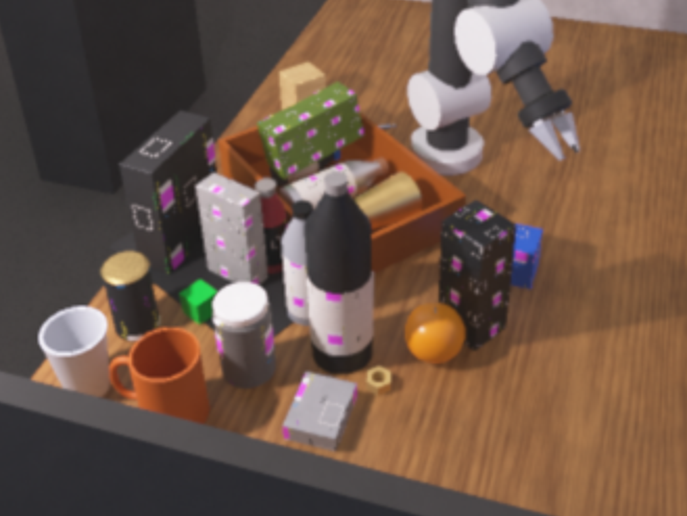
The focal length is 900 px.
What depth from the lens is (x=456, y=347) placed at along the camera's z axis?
1269mm

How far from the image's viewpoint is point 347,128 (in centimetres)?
157.9

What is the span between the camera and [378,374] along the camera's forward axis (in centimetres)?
128.1

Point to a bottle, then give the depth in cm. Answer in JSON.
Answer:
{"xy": [272, 224], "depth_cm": 138.3}

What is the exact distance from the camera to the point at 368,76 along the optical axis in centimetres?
190.2

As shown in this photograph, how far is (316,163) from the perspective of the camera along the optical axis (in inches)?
63.60

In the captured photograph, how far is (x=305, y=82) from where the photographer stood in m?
1.702

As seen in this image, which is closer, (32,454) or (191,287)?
(32,454)

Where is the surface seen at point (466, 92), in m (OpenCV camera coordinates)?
(0.216, -0.288, 1.543)

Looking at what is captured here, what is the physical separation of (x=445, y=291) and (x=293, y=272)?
0.220m

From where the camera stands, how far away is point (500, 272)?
125.1cm

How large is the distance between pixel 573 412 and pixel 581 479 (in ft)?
0.332

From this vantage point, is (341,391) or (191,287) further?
(191,287)

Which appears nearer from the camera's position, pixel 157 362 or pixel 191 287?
pixel 157 362

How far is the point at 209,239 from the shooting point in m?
1.407

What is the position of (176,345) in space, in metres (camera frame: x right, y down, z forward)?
(-0.222, 0.113, 1.231)

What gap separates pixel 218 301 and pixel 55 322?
0.742ft

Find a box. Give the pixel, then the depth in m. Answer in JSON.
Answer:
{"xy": [477, 270], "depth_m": 1.218}

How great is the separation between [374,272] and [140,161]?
40.2 cm
